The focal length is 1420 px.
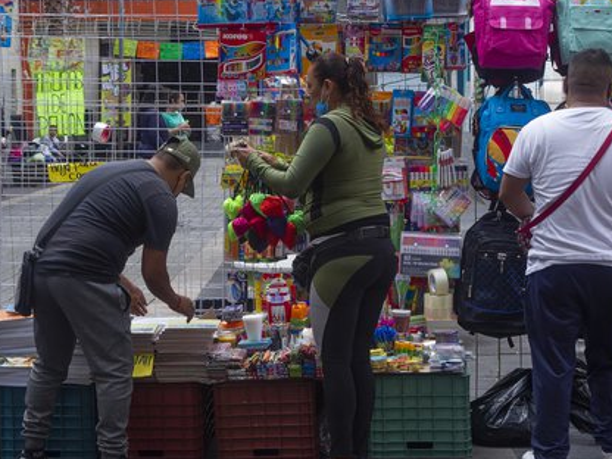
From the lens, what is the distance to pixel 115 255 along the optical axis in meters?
6.53

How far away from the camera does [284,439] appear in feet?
22.9

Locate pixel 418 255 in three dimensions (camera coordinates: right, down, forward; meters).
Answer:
(0.64, 0.15, 8.13)

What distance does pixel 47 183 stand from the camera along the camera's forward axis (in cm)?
1118

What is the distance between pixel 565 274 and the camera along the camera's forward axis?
6.24m

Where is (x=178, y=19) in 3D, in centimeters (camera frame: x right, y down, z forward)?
(-79, -130, 888)

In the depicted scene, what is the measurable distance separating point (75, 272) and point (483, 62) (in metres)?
2.40

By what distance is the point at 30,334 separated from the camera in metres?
7.22

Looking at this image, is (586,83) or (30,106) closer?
(586,83)

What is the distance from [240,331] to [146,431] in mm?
726

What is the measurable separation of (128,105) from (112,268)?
245cm

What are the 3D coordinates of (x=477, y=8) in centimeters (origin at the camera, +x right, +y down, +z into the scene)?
(89, -114, 738)

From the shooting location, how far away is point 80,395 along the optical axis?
700 cm

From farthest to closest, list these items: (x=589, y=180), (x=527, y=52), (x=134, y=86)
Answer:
1. (x=134, y=86)
2. (x=527, y=52)
3. (x=589, y=180)

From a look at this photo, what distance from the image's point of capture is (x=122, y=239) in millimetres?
6553

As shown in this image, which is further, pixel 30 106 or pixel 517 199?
pixel 30 106

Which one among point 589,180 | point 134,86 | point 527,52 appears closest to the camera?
point 589,180

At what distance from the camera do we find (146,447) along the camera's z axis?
7016mm

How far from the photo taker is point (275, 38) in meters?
8.24

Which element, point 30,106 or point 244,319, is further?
point 30,106

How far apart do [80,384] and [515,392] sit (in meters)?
2.23

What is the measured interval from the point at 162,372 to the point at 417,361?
1.25m

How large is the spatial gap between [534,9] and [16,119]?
4.55 metres
